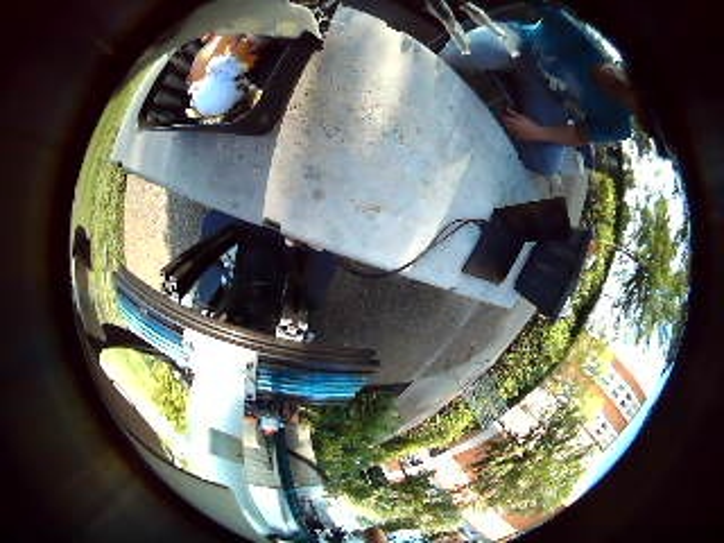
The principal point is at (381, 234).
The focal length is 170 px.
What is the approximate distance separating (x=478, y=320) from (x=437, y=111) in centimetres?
227.0

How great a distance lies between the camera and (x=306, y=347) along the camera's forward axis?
27.1 cm

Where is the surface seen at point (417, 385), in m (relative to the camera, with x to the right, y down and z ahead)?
(0.582, 2.003, 2.075)

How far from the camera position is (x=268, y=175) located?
28.4cm

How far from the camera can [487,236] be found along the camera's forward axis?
53.5 centimetres

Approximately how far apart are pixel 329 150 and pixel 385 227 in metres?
0.217

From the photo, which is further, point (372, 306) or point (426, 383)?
point (426, 383)

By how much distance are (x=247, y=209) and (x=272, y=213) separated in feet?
0.188

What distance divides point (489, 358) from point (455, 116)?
438.0 cm

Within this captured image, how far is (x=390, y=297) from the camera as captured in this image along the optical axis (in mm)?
1206

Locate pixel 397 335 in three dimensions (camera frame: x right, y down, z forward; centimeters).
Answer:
(16.6, 75.3, 141.0)

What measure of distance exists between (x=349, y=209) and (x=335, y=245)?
9.1cm

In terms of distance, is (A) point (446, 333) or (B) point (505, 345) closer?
(A) point (446, 333)

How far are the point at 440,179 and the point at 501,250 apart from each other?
42.9 centimetres

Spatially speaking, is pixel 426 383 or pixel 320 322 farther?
pixel 426 383

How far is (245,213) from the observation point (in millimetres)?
299

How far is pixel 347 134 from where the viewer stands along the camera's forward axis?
301mm

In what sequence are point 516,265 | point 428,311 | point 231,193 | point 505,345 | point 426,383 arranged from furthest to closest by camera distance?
point 505,345 → point 426,383 → point 428,311 → point 516,265 → point 231,193

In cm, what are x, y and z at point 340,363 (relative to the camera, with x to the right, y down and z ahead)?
(-6.9, 20.6, 27.5)

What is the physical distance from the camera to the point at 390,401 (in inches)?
67.04

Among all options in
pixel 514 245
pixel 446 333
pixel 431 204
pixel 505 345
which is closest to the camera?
pixel 431 204

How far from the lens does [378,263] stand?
1.496 ft

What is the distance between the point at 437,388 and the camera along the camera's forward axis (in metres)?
2.454
